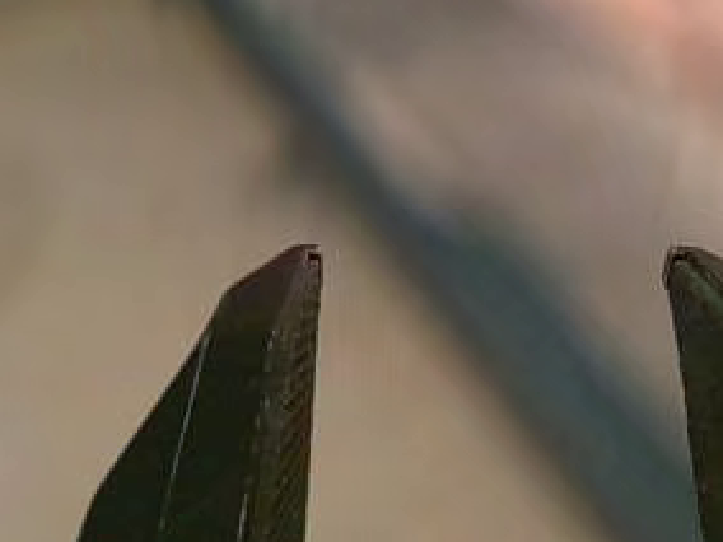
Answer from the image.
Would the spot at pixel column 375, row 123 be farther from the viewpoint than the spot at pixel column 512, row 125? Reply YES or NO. YES
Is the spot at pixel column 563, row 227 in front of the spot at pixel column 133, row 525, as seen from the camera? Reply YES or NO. NO
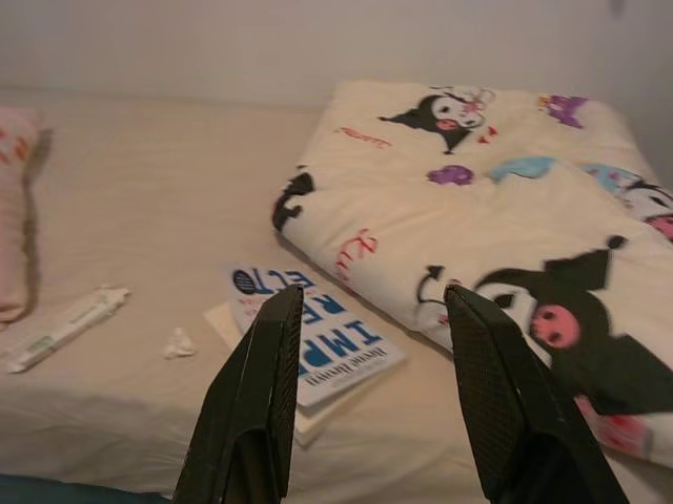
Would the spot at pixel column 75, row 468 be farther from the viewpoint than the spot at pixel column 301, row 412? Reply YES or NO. YES
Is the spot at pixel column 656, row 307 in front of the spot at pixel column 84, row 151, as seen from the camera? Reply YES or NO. YES
